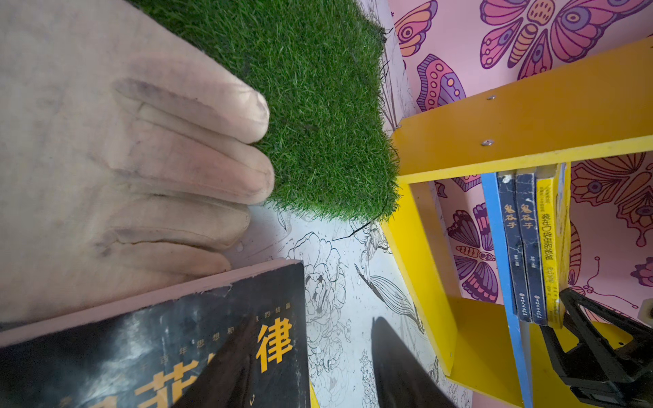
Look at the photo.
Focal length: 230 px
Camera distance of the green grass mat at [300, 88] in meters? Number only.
0.207
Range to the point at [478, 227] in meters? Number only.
0.603
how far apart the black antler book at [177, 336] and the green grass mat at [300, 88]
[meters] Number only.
0.191
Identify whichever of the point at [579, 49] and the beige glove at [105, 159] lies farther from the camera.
point at [579, 49]
